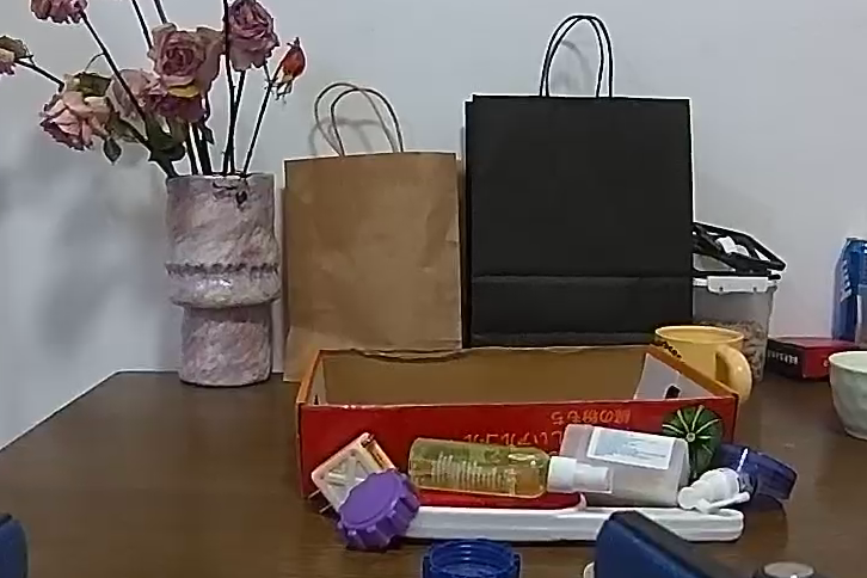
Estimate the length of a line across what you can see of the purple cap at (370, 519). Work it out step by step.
True size: about 5.5 cm
Opposite edges: (345, 545), (409, 481)
Size in the image = sqrt((409 - 345)^2 + (545 - 481)^2) = 91 px
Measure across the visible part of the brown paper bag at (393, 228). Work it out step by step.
True size: about 20.7 cm
Opposite edges: (284, 230), (459, 228)
Size in the image = sqrt((459 - 284)^2 + (230 - 228)^2) = 175 px
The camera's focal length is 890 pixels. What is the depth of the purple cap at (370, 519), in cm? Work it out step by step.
Depth = focal length * true size / size in the image = 890 * 5.5 / 91 = 53.8 cm
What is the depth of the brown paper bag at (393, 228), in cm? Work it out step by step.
Depth = focal length * true size / size in the image = 890 * 20.7 / 175 = 105.3 cm
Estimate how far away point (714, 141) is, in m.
1.022
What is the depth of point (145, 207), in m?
1.112
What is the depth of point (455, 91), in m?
1.051
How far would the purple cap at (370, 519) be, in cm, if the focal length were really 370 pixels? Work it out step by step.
Depth = focal length * true size / size in the image = 370 * 5.5 / 91 = 22.4 cm
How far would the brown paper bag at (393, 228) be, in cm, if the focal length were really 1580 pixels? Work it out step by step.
Depth = focal length * true size / size in the image = 1580 * 20.7 / 175 = 186.9 cm
